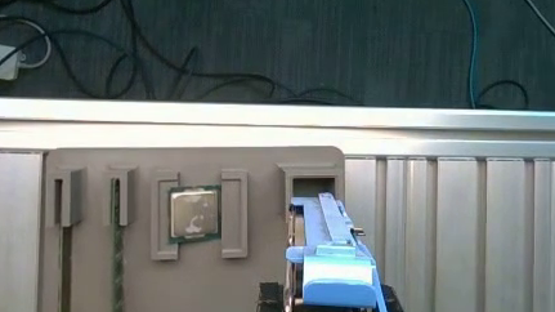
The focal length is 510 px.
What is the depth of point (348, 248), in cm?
14.6
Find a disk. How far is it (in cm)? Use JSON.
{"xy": [332, 271], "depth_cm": 13.5}
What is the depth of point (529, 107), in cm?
128.1
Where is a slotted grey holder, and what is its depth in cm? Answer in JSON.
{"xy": [125, 197], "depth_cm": 33.5}
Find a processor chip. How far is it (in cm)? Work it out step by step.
Location: (195, 213)
Opposite edges: (193, 187), (196, 239)
Span in the image = √((196 − 193)² + (239 − 187)²) = 52 px
Actual span ≈ 3.7 cm
Distance from the camera = focal length × actual span ÷ span in the image = 510 × 3.7 ÷ 52 = 36.3 cm
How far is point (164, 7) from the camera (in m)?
1.18
